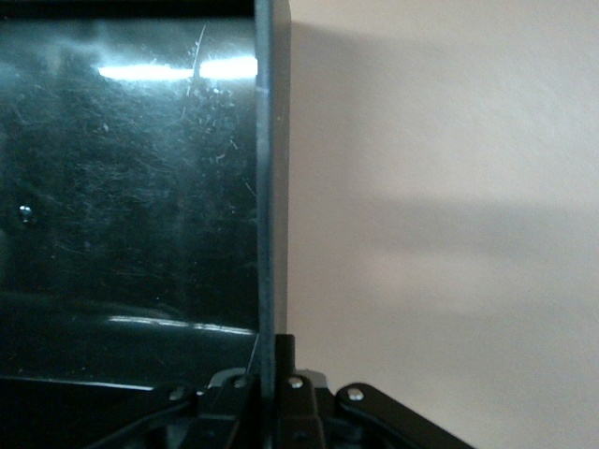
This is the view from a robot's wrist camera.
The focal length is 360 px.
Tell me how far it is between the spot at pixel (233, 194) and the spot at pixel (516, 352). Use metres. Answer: 0.202
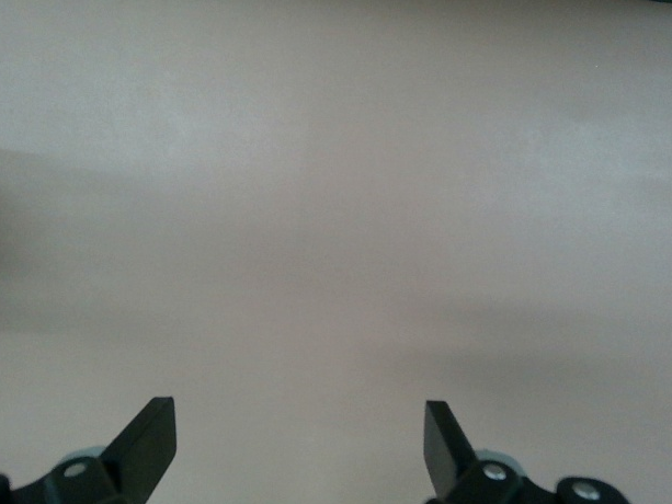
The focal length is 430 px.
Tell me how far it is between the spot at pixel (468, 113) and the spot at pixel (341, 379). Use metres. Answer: 0.407
